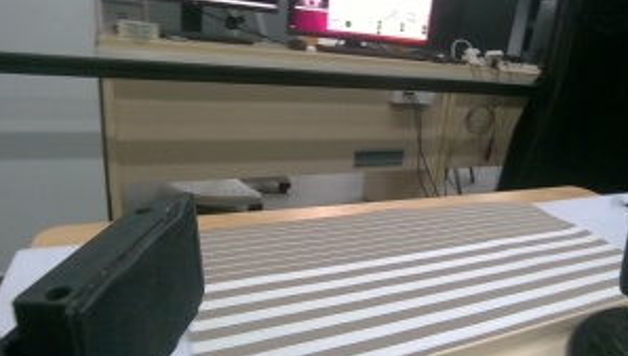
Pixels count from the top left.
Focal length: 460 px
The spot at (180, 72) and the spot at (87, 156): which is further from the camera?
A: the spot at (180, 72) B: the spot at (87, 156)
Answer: B
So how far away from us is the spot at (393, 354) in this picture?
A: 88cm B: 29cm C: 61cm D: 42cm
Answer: B
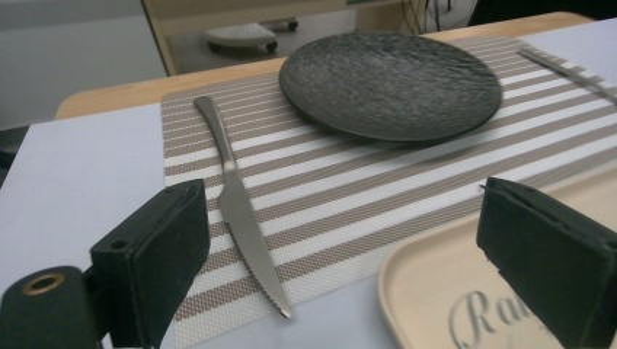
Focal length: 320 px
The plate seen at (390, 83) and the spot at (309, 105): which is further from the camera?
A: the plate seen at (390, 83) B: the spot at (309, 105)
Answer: A
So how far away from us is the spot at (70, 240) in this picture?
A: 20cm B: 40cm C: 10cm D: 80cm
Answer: A
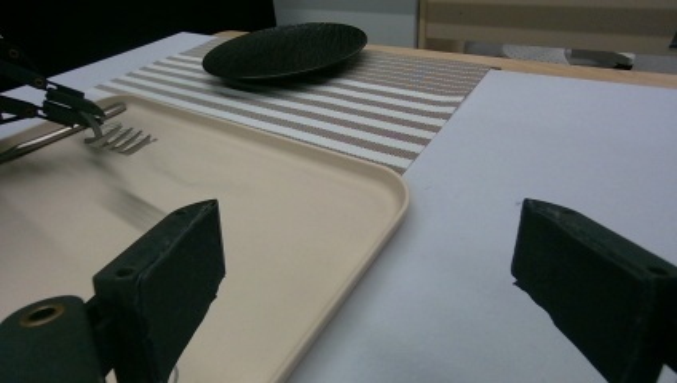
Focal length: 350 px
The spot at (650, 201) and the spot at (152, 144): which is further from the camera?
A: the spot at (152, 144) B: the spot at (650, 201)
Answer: A
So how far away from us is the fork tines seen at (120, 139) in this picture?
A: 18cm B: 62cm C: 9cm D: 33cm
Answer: D
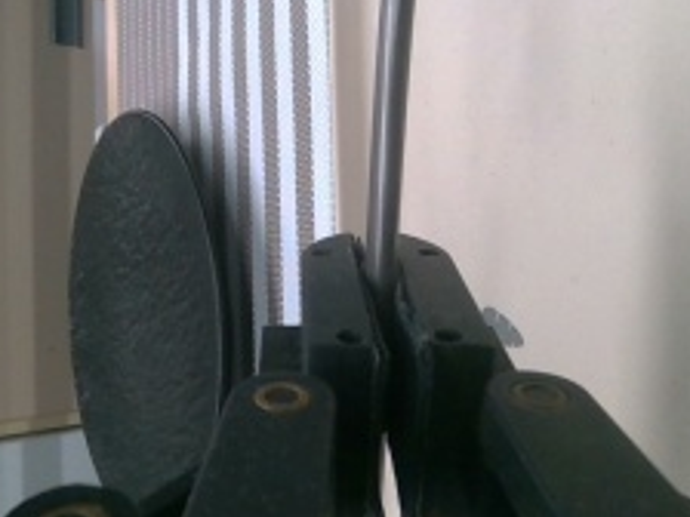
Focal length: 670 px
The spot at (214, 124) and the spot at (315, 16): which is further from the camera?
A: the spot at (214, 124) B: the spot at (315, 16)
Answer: A
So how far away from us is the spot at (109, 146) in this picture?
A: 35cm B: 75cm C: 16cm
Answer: A
